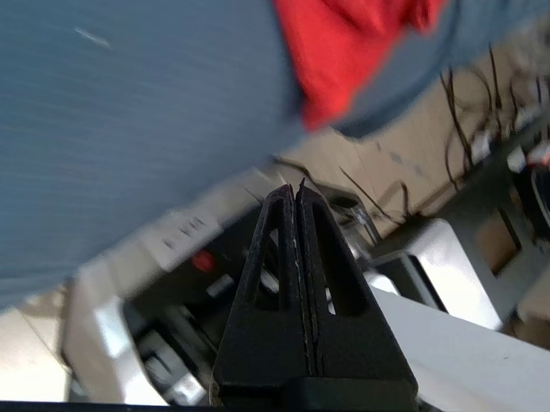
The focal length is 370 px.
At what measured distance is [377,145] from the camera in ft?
3.532

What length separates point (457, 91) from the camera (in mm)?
1172

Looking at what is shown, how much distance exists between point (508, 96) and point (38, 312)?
1441 mm

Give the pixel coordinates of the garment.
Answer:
(334, 51)

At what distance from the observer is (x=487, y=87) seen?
48.63 inches

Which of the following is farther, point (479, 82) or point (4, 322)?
point (479, 82)

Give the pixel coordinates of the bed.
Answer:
[38, 143]

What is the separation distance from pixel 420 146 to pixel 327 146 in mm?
343

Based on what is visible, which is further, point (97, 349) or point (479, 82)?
point (479, 82)

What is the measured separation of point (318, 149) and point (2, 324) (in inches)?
30.15

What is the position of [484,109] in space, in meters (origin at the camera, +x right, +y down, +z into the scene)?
(0.673, -0.312, 1.243)

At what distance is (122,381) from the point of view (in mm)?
533

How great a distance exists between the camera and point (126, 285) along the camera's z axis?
1.717 ft

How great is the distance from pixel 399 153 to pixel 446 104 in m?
0.240

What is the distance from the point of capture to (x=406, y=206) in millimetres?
1160

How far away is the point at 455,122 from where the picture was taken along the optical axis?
47.81 inches

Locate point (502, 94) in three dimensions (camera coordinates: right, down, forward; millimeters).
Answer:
(740, -364, 1264)

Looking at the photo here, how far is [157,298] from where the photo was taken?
21.38 inches
